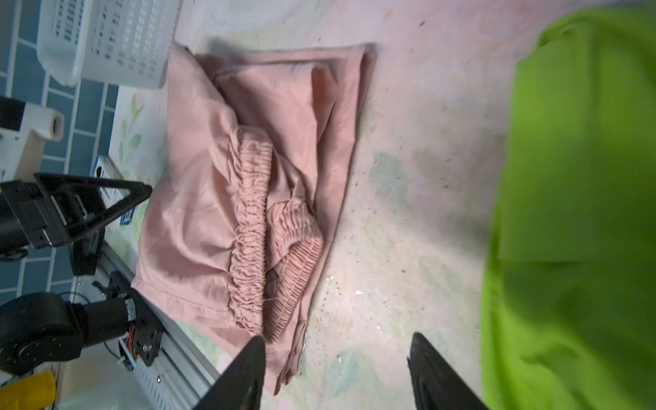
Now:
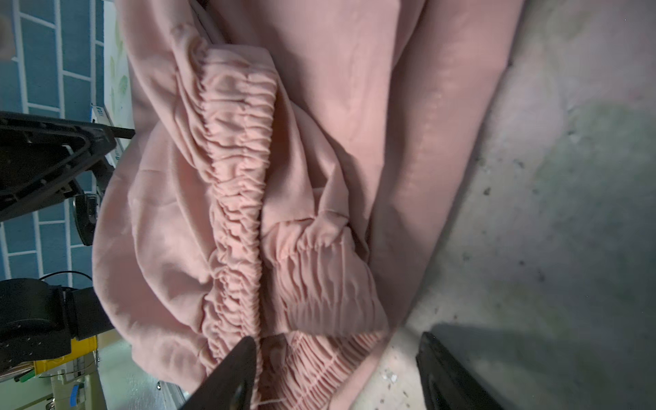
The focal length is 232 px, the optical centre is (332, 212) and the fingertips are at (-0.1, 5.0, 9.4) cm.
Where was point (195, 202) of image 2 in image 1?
[225, 203]
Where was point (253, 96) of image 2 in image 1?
[263, 151]
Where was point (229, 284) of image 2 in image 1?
[246, 241]
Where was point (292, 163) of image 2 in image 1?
[279, 178]
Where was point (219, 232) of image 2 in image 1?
[241, 215]
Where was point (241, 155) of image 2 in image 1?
[257, 175]
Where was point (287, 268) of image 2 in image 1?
[279, 223]
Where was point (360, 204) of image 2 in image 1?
[309, 194]
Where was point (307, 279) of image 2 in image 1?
[289, 223]
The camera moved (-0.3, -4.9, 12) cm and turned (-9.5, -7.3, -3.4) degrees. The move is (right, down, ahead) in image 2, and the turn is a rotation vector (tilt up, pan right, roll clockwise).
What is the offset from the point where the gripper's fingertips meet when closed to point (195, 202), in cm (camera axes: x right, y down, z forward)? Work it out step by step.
Same point in image 1: (225, 203)
Lens distortion: small
Without the rotation = (225, 203) rotated by (9.5, 7.3, 3.4) degrees = (259, 160)
Disparity in x = 259 - 195 = 64 px
Pixels from centre = 259 - 332 = -73 px
Depth = (focal length * move right - pixels from centre * move ahead) / disparity = (232 * (-0.3) - (-73) * 12) / 64 = (-69.6 - (-876)) / 64 = 806.4 / 64 = 12.6 cm
Right of the camera = (x - centre x) * depth / focal length = (195 - 332) * 12.6 / 232 = -7.4 cm
Down from the camera = (y - centre y) * depth / focal length = (202 - 212) * 12.6 / 232 = -0.5 cm
From the fingertips = (right, down, depth) - fingertips = (-7.4, -0.5, 12.6) - (-0.1, 5.0, 9.4) = (-7.3, -5.5, 3.2) cm
Would the fingertips close on that exact spot? no
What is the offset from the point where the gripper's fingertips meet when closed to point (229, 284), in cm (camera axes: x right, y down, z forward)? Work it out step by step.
Same point in image 1: (246, 241)
Lens distortion: small
Without the rotation = (246, 241) rotated by (9.5, 7.3, 3.4) degrees = (278, 198)
Disparity in y = 198 - 284 = -86 px
Pixels from centre = 198 - 212 = -14 px
Depth = (focal length * move down - pixels from centre * move ahead) / disparity = (232 * (-4.9) - (-14) * 12) / (-86) = (-1136.8 - (-168)) / (-86) = -968.8 / (-86) = 11.3 cm
Right of the camera ≈ -5.1 cm
Down from the camera ≈ 3.3 cm
From the fingertips = (right, down, depth) - fingertips = (-5.1, 3.3, 11.3) - (-0.1, 5.0, 9.4) = (-5.0, -1.7, 1.9) cm
Would the fingertips close on that exact spot? no
